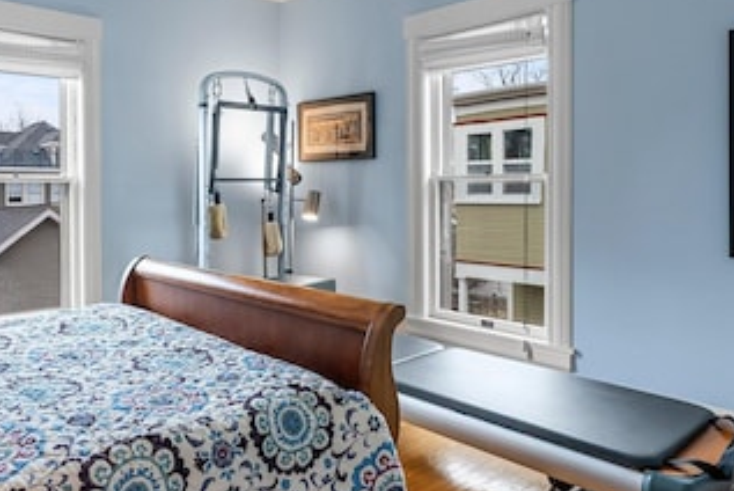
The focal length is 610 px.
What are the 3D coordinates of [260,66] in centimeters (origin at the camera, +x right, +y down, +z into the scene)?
(-79, -130, 424)

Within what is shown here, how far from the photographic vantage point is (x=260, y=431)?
152cm

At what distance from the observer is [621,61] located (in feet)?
9.72

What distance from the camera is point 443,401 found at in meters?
2.44

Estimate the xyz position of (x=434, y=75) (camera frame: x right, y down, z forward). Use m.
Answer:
(0.35, -1.01, 3.66)

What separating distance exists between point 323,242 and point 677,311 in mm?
2068

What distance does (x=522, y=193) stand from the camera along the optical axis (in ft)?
11.3

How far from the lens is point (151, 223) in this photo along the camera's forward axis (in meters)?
3.67

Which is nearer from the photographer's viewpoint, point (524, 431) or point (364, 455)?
point (364, 455)

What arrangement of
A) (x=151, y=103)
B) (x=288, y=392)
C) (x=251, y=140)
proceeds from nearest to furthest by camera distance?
1. (x=288, y=392)
2. (x=151, y=103)
3. (x=251, y=140)

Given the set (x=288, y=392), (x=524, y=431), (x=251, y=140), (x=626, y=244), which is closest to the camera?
(x=288, y=392)

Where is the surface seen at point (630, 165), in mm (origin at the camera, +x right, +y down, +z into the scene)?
(1116, -371, 2982)

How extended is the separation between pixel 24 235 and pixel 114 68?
1.12 meters

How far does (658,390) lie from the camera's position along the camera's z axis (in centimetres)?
303

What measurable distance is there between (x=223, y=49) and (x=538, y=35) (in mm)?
1984

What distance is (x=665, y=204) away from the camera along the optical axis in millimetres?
2918

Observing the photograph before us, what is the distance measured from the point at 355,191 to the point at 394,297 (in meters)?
0.72

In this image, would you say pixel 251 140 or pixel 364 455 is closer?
pixel 364 455

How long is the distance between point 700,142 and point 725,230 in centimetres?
37

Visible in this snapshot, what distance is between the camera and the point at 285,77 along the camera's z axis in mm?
4332

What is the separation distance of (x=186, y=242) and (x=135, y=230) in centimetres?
39

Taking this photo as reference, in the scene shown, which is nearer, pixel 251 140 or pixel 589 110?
pixel 589 110

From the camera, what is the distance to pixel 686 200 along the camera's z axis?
2873 mm
